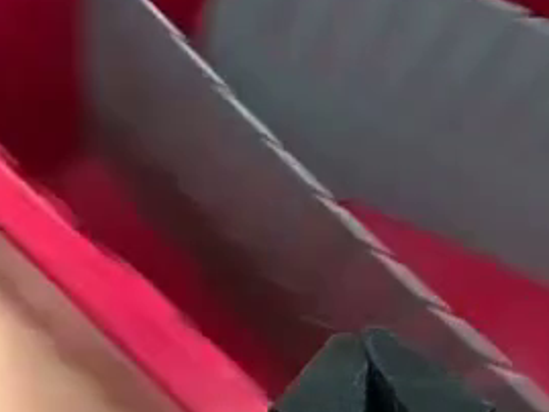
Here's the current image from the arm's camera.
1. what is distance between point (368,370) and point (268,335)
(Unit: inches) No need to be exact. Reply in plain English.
In the real scene, point (368,370) and point (268,335) are separated by 12 in, point to point.
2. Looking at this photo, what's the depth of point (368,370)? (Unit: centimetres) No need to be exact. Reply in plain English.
The estimated depth of point (368,370) from the camera is 9 cm.
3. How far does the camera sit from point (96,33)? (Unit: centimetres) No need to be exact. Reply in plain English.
From the viewpoint of this photo, point (96,33) is 33 cm away.
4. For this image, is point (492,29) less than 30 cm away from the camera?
No.
